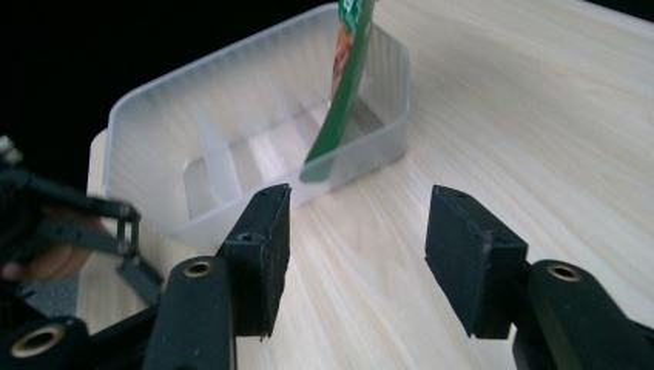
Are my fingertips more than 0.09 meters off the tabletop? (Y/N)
Y
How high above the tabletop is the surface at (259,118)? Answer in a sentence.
It's 0.015 meters up.
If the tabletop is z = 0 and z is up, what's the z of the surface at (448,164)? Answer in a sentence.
Its height is 0.000 meters.
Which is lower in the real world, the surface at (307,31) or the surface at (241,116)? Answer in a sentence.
It's the surface at (241,116).
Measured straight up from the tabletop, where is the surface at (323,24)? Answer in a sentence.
It's 0.080 meters up.
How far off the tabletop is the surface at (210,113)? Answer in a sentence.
It's 0.044 meters up.
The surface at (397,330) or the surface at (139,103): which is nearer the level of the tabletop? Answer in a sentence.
The surface at (397,330) is lower.
